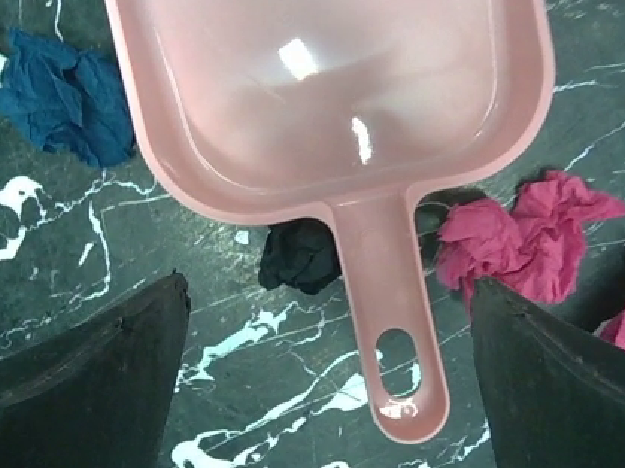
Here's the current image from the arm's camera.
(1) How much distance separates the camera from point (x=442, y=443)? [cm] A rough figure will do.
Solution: 25
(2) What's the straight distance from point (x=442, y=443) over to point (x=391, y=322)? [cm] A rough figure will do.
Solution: 8
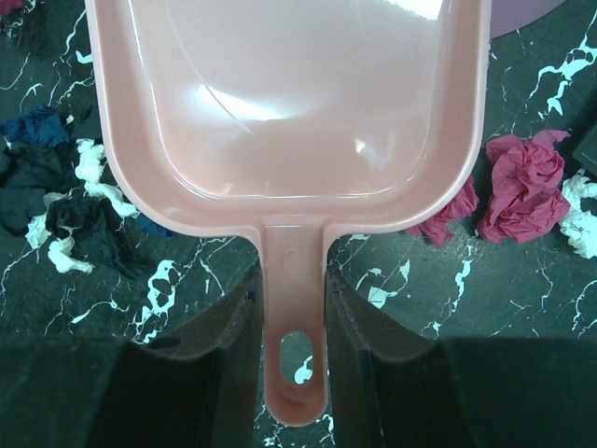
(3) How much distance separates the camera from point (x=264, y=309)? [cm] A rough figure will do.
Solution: 14
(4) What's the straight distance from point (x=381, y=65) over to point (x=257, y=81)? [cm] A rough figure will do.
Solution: 5
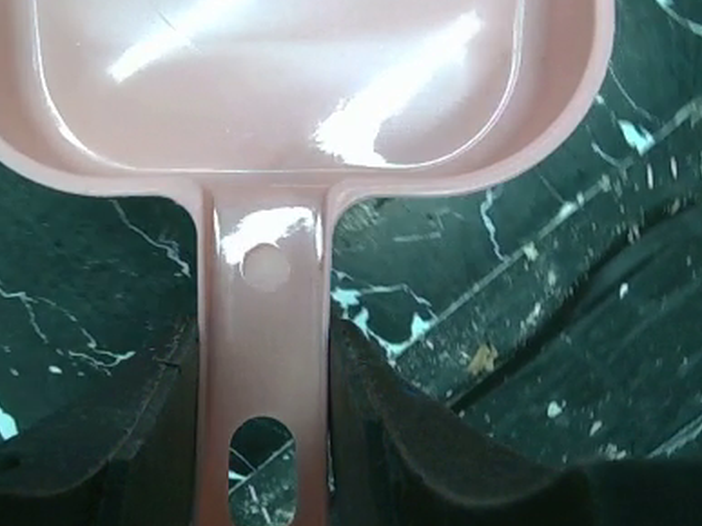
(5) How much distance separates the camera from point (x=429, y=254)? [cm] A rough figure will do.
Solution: 26
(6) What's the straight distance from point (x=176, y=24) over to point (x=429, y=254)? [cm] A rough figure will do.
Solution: 13
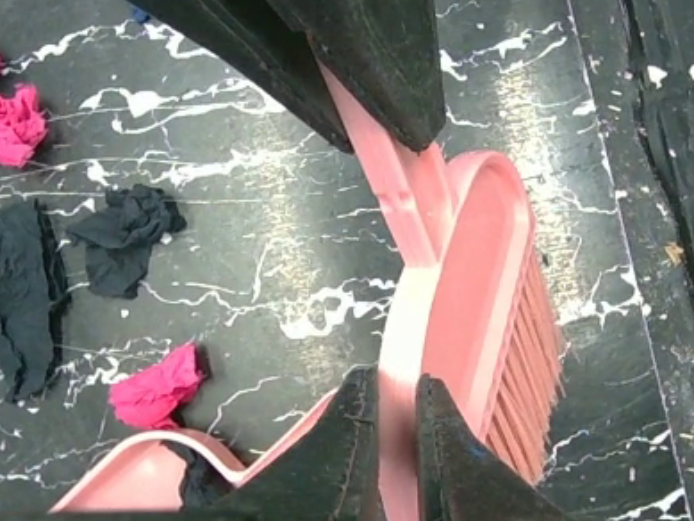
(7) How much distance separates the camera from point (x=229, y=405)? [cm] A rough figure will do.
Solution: 40
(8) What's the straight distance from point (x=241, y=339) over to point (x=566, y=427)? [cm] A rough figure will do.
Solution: 19
